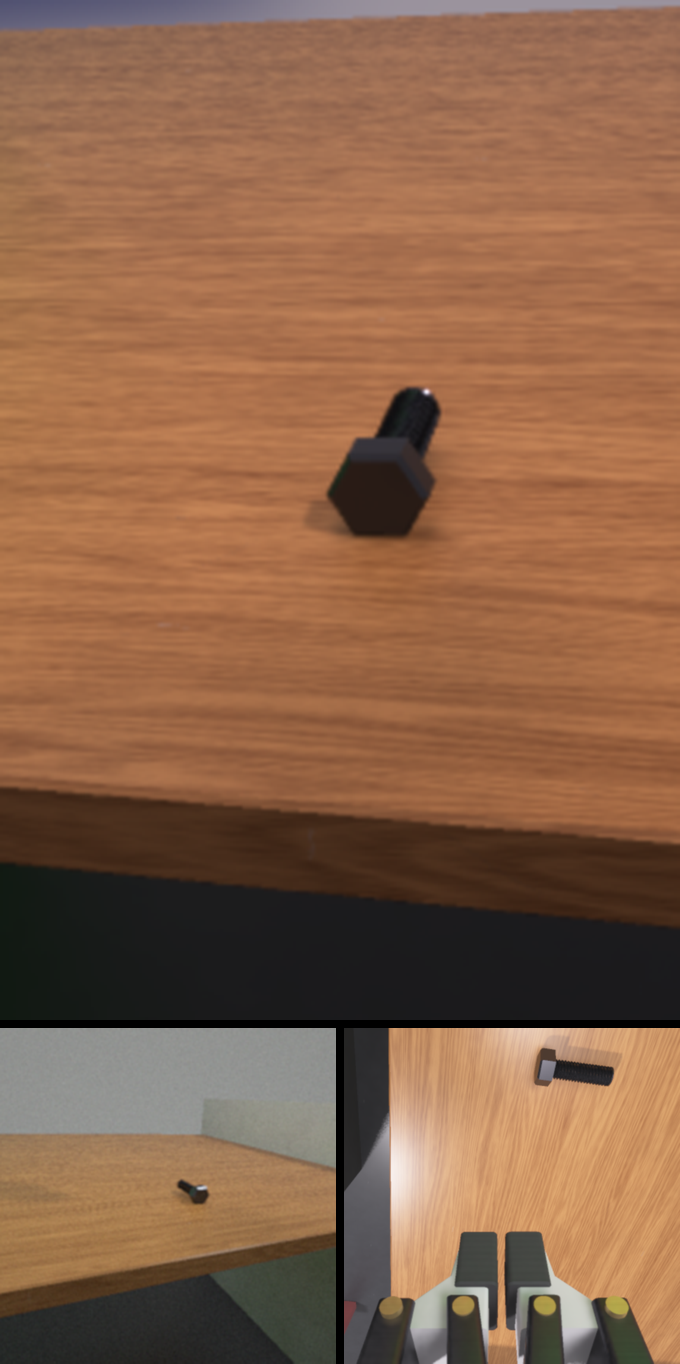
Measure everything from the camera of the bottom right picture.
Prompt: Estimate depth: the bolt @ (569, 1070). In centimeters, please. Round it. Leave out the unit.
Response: 32

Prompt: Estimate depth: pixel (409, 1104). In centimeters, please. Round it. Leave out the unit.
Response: 35

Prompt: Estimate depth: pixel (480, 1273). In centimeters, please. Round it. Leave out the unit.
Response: 7

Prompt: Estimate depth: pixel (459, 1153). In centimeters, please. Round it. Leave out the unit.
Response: 39

